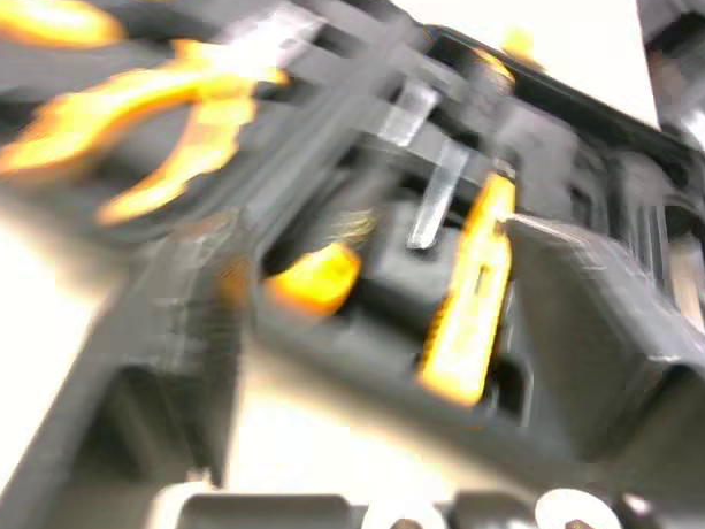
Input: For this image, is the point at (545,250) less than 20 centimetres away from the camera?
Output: yes
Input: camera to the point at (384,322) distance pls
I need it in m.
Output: I'd say 0.152 metres.
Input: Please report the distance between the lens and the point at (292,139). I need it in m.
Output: Depth: 0.177 metres.
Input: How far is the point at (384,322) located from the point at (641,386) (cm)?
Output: That's roughly 9.7 centimetres.
